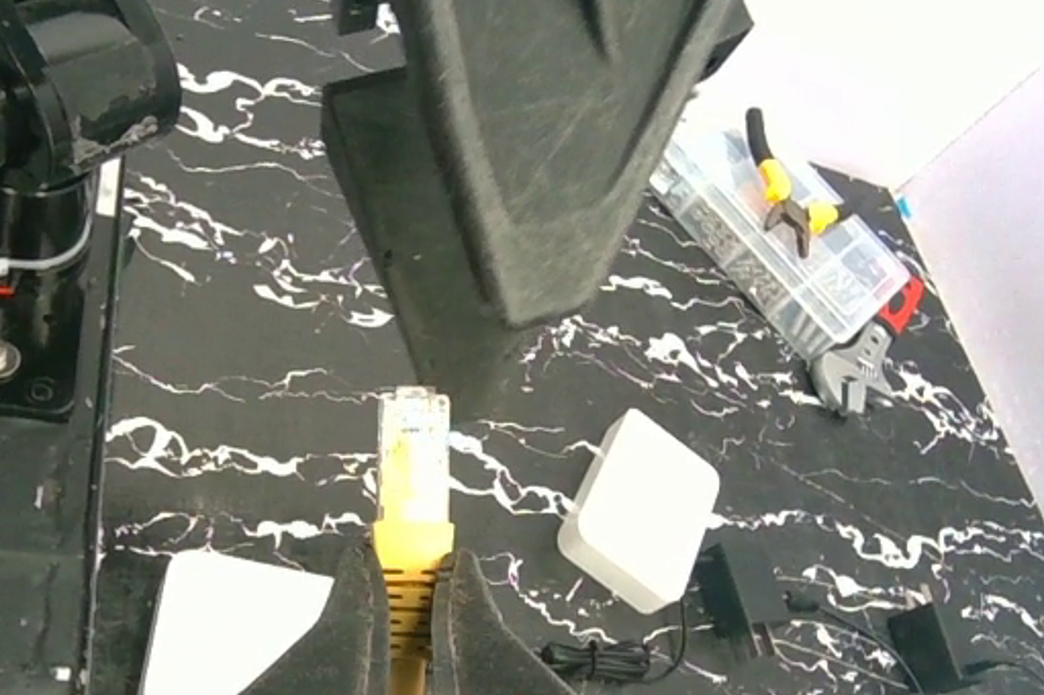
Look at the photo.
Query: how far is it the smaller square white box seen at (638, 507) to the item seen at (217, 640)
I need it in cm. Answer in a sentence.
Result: The item seen at (217, 640) lies at a distance from the smaller square white box seen at (638, 507) of about 24.2 centimeters.
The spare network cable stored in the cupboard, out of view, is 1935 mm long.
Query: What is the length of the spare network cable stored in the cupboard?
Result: 1935 mm
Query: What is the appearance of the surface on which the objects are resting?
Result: The objects are resting on a black surface with a white, marble-like vein pattern.
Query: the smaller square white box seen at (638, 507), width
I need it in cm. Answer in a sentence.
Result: To fit around the smaller square white box seen at (638, 507), the fingers should spread 7.6 centimeters.
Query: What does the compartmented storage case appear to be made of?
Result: The compartmented storage case appears to be made of clear plastic.
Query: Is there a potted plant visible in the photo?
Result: No, there is not.
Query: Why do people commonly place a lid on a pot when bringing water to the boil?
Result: A lid retains heat and steam, which helps the water boil sooner.
